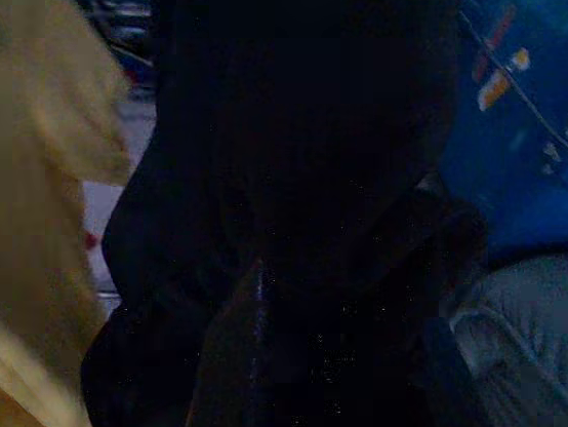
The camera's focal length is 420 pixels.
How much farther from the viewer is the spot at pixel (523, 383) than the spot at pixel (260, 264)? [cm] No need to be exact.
roughly 26 cm
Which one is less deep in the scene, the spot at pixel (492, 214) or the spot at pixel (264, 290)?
the spot at pixel (264, 290)
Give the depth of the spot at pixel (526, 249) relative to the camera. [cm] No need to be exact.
roughly 37 cm
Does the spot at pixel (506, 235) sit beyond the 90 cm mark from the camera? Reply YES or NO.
NO
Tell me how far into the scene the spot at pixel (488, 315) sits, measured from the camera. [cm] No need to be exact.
roughly 36 cm
